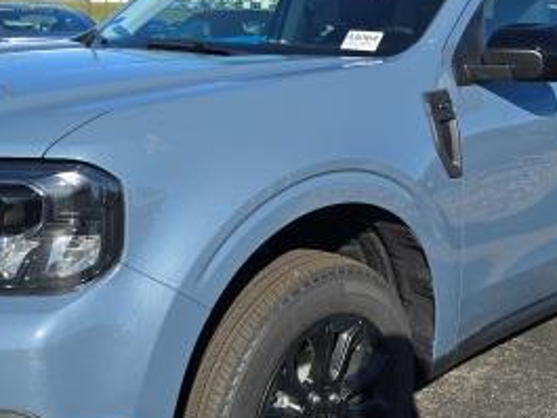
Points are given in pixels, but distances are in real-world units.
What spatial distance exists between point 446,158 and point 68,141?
1.22 meters

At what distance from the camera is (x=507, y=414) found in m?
3.85

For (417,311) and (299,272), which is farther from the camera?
(417,311)

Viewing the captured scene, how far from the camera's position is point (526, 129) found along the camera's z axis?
10.8 feet

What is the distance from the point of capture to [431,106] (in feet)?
9.80

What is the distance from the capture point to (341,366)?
286 centimetres

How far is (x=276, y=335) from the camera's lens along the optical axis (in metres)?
2.54

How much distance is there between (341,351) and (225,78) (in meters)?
0.80

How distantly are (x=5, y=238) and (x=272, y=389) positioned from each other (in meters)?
0.82

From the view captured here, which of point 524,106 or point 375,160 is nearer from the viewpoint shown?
point 375,160

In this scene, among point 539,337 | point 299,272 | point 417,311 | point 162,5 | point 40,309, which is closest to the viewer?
point 40,309

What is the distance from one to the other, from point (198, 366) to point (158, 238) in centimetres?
40

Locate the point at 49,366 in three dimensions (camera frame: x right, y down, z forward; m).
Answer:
(-0.47, 0.32, 2.14)

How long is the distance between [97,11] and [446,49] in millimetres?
54780

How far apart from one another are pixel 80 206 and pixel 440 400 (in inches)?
87.3

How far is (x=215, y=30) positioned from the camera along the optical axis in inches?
143

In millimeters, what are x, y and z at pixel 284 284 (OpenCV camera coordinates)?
(16, 187, 2595)

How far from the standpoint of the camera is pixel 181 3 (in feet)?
12.9

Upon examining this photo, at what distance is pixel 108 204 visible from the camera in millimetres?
2190

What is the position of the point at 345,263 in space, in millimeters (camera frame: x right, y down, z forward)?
(179, 145, 2778)

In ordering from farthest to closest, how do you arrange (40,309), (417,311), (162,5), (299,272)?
(162,5) > (417,311) > (299,272) > (40,309)

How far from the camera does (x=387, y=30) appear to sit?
320 centimetres

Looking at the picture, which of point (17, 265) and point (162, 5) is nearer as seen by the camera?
point (17, 265)
